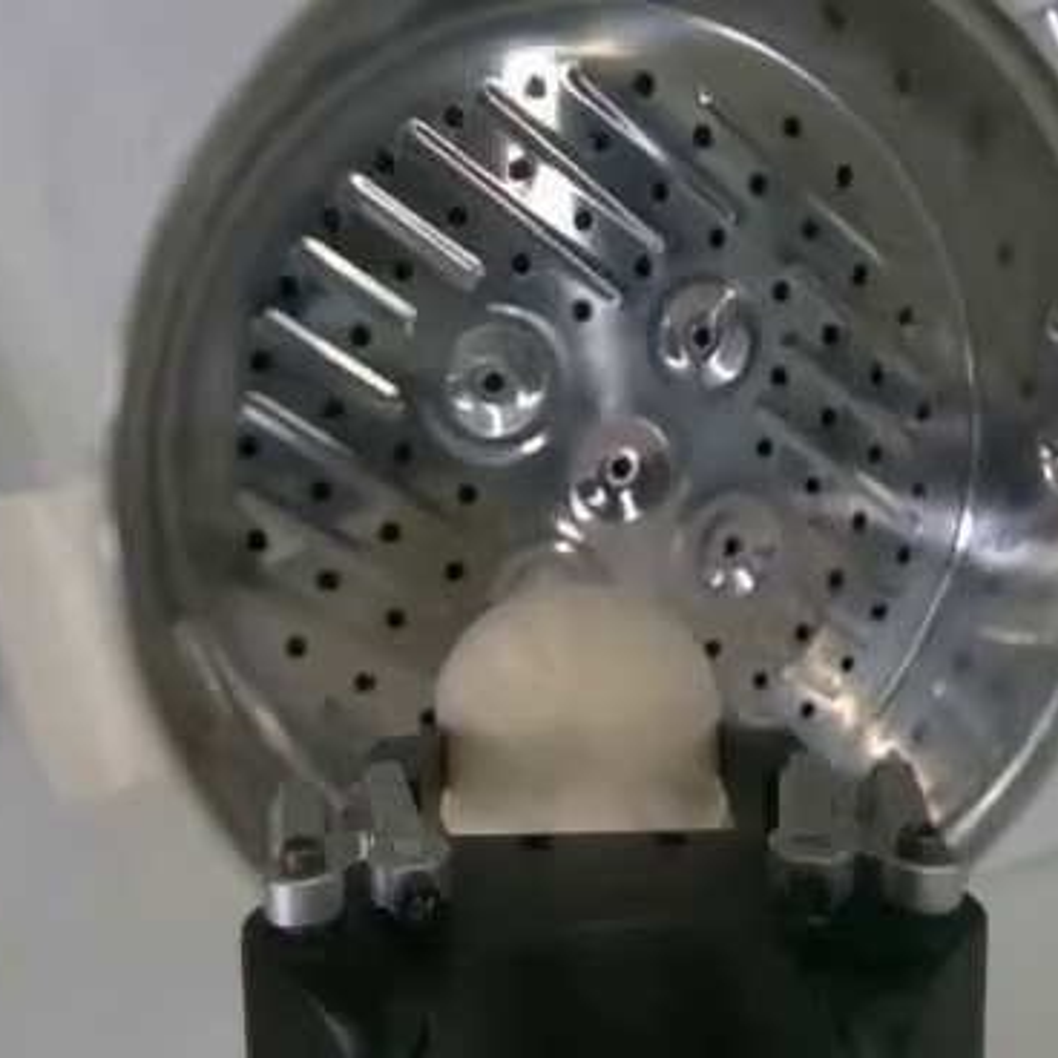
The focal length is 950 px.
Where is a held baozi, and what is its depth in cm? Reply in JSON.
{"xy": [570, 705], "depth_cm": 23.5}
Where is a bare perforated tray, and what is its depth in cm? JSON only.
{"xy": [642, 403], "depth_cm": 31.5}
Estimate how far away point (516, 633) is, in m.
0.242
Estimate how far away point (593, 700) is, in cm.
23.5
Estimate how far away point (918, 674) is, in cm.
35.0
